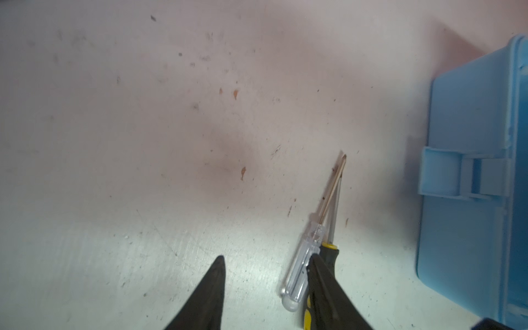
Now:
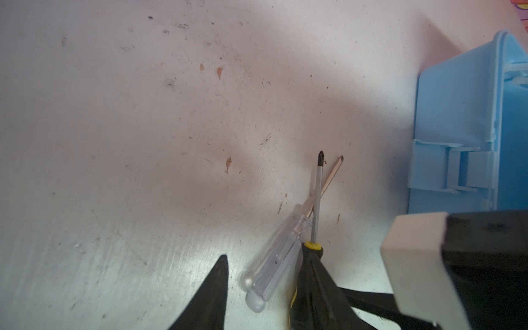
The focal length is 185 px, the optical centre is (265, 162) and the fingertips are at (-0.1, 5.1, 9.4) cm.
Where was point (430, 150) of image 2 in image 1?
[441, 157]
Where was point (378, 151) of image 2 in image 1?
[387, 159]
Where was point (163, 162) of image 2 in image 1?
[189, 171]
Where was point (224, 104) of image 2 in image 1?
[239, 121]
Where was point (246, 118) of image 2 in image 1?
[259, 132]
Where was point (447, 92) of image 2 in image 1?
[461, 98]
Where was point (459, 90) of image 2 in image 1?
[473, 97]
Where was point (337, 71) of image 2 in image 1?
[345, 84]
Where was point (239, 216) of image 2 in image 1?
[253, 218]
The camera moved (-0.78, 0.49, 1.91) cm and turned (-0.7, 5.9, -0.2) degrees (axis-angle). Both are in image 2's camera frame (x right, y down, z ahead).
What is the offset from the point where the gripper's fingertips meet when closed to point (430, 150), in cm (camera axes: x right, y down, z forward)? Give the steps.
Match in image 1: (441, 157)
Lens distortion: small
Corrected for the turn = (441, 157) rotated by (0.7, -5.9, 0.2) degrees = (408, 156)
Parallax in x = 408 - 430 = -22 px
Pixels from centre = 408 - 265 = 143 px
Depth = (focal length * move right - pixels from centre * move ahead) / parallax = (185 * (-0.78) - 143 * 1.91) / (-22) = (-144.3 - 273.13) / (-22) = -417.43 / (-22) = 19.0 cm
Right of the camera = (x - centre x) * depth / focal length = (430 - 265) * 19.0 / 185 = 16.9 cm
Down from the camera = (y - centre y) * depth / focal length = (150 - 162) * 19.0 / 185 = -1.2 cm
Offset = (right, down, depth) - fingertips = (16.9, -1.2, 19.0) - (-0.1, 5.1, 9.4) = (17.0, -6.3, 9.6) cm
Would closing now pinch that exact spot? no
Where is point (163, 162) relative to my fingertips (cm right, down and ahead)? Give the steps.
Match in image 1: (189, 171)
Lens distortion: small
Corrected for the turn = (189, 171) rotated by (0.7, -5.9, 0.2) degrees = (166, 169)
Parallax in y = 169 - 162 = 7 px, too small to triangulate
Depth: about 12.2 cm
Right of the camera = (x - centre x) * depth / focal length = (163 - 265) * 12.2 / 185 = -6.7 cm
Down from the camera = (y - centre y) * depth / focal length = (162 - 162) * 12.2 / 185 = 0.0 cm
Offset = (right, down, depth) - fingertips = (-6.7, 0.0, 12.2) - (-0.1, 5.1, 9.4) = (-6.6, -5.1, 2.8) cm
Would closing now pinch that exact spot? no
